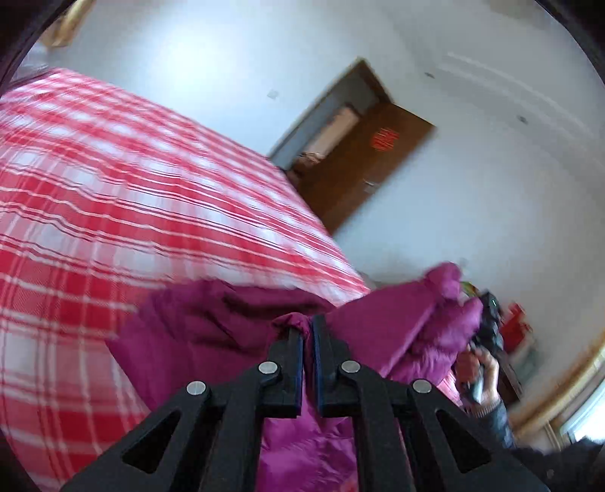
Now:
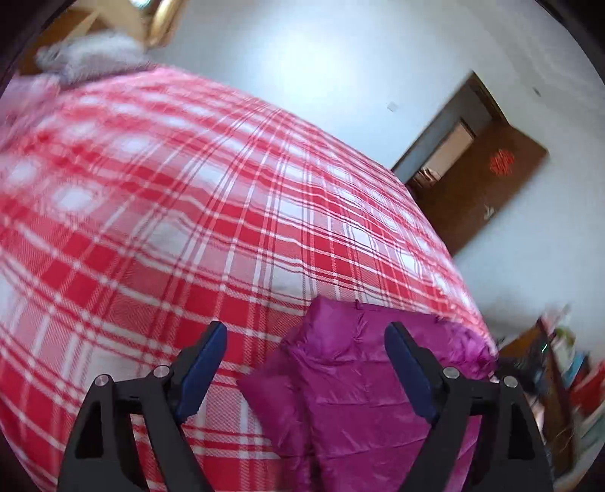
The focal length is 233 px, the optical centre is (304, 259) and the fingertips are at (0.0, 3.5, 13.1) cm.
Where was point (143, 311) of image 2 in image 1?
[36, 298]
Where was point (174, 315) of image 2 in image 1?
[57, 297]
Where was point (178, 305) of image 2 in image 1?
[59, 289]
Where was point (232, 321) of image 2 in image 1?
[98, 297]
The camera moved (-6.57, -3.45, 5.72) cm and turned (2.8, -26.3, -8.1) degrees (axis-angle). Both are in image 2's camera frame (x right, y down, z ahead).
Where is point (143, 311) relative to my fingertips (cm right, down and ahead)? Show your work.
Same point in image 1: (36, 298)
Lens distortion: too large to triangulate
Depth ≈ 17.7 cm
Right of the camera ≈ -15.2 cm
Down from the camera ≈ 4.9 cm
From the fingertips = (right, down, depth) − fingertips = (-15.2, 4.9, 17.7) − (0.0, 3.5, 13.1) = (-15.2, 1.4, 4.6) cm
Is that point where the fingertips would close? no
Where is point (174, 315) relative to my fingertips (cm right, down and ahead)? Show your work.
Same point in image 1: (57, 297)
Lens distortion: too large to triangulate
Depth ≈ 19.4 cm
Right of the camera ≈ -12.5 cm
Down from the camera ≈ 5.4 cm
From the fingertips = (right, down, depth) − fingertips = (-12.5, 5.4, 19.4) − (0.0, 3.5, 13.1) = (-12.5, 1.9, 6.3) cm
Is that point where the fingertips would close? no
